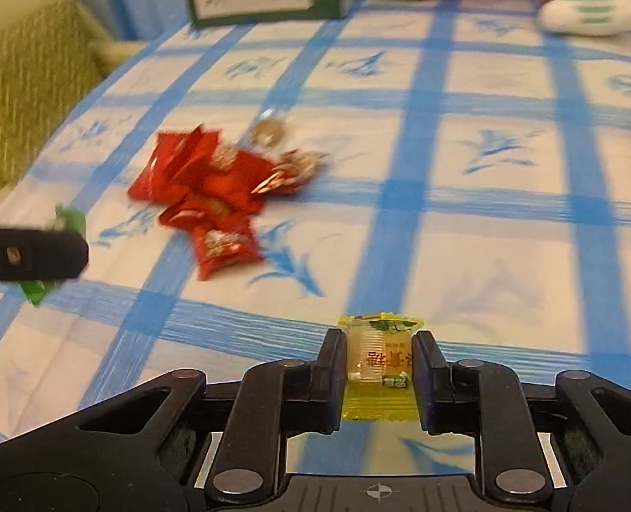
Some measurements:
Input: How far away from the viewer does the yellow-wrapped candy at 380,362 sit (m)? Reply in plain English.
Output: The camera sees the yellow-wrapped candy at 380,362 at a depth of 0.133 metres.
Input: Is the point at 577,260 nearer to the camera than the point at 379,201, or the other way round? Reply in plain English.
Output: Out of the point at 379,201 and the point at 577,260, closest to the camera is the point at 577,260.
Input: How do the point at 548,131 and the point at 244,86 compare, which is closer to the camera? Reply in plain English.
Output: Between the point at 548,131 and the point at 244,86, the lens is nearest to the point at 548,131.
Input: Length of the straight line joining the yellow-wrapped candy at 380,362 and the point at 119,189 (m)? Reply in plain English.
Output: Going straight from the yellow-wrapped candy at 380,362 to the point at 119,189 covers 0.284 metres.
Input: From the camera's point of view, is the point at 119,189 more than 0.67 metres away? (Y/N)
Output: N
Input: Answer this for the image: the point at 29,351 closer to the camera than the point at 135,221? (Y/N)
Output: Y
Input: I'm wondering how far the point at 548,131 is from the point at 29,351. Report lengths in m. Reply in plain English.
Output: The point at 29,351 and the point at 548,131 sit about 0.374 metres from each other.
